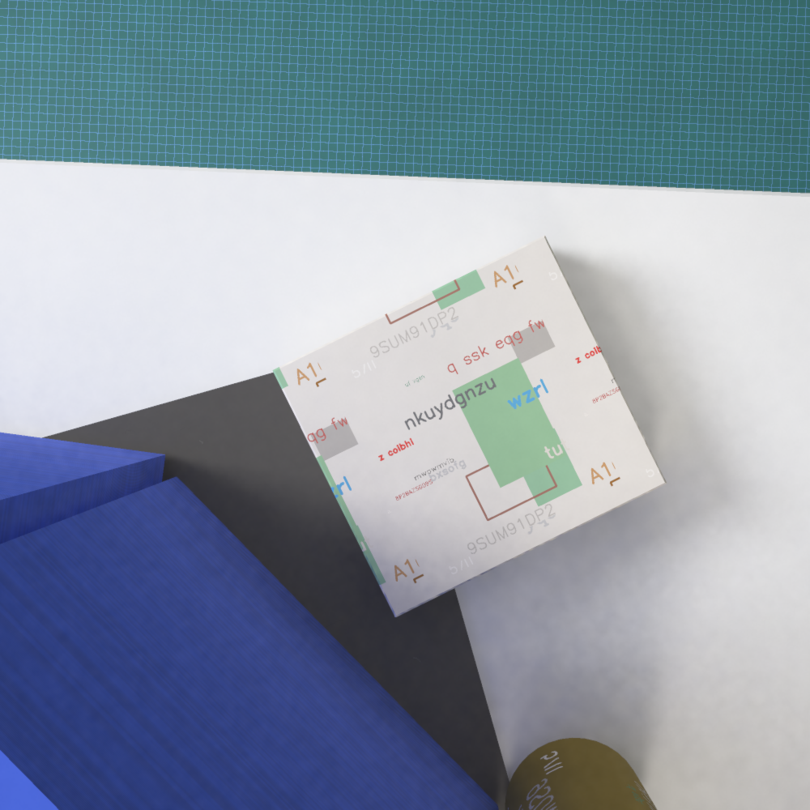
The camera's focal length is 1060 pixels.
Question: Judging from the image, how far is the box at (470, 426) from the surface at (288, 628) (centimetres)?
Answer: 10.8 cm.

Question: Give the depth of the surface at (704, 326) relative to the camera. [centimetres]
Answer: 46.6 cm.

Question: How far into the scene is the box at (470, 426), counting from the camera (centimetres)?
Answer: 43.5 cm.

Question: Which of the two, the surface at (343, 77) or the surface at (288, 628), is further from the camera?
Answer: The surface at (343, 77).

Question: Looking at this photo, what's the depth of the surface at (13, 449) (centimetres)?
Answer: 40.0 cm.

